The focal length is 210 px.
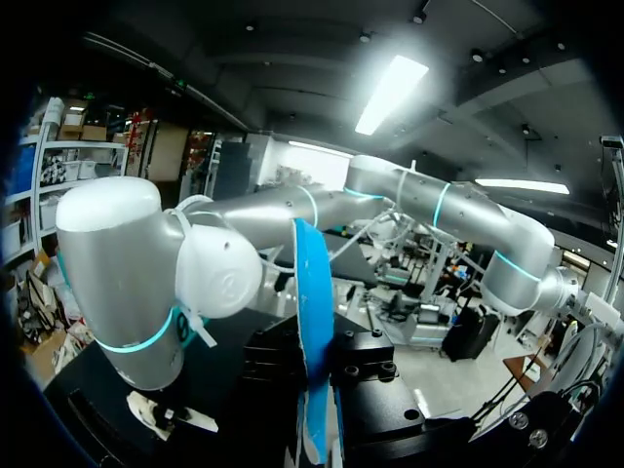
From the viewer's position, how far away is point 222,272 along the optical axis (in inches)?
6.70

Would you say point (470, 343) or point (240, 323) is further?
point (470, 343)

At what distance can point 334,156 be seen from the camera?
195.35 inches

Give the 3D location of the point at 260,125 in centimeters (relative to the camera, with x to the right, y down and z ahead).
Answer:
(-143.9, -288.3, 445.4)

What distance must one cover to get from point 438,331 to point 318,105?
168.86 inches

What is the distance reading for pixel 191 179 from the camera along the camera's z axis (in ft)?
11.058

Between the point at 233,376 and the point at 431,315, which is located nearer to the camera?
the point at 233,376

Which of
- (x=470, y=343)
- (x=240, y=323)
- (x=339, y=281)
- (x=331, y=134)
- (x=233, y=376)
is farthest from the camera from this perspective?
(x=331, y=134)

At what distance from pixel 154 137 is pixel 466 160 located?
239.30 inches

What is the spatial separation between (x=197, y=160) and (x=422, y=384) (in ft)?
15.618

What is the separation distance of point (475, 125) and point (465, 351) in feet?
9.406

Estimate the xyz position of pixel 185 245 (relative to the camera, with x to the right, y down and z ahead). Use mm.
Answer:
(-115, 4, 152)

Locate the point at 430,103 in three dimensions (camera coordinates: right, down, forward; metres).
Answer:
(1.500, -1.823, 2.001)

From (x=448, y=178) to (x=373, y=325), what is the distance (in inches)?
173.97

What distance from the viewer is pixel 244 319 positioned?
667 mm

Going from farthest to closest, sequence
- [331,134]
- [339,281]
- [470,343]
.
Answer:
[331,134] > [470,343] > [339,281]

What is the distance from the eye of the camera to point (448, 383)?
1.242 metres

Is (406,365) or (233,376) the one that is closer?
(233,376)

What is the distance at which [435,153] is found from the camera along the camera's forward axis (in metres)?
3.723

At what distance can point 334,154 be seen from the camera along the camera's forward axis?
194.88 inches

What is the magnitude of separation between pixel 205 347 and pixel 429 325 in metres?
1.931

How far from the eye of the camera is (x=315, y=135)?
15.505 ft

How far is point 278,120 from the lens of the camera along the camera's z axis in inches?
184.84
